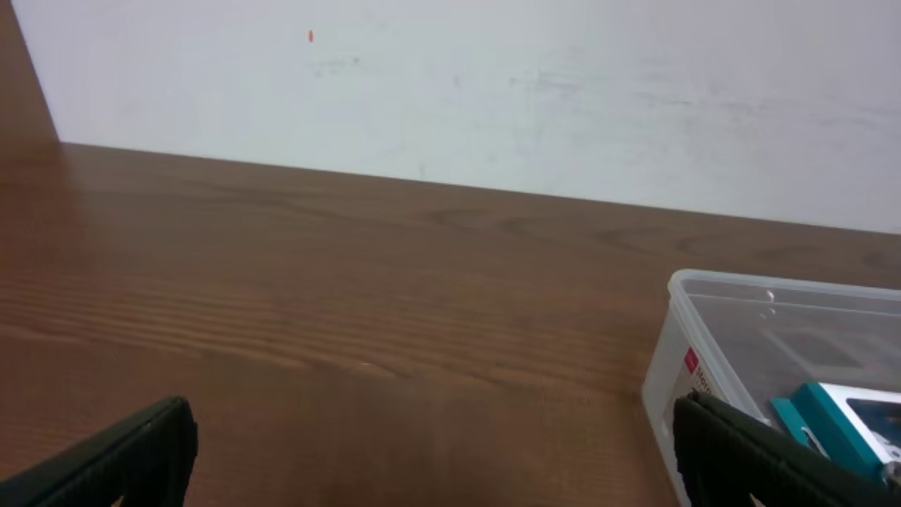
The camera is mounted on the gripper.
How far does the TCP still need to travel forward to reach the level of the container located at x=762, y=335 (cm)?

18.7 cm

If the gripper were to line up with the container, would it shift left or right?

right

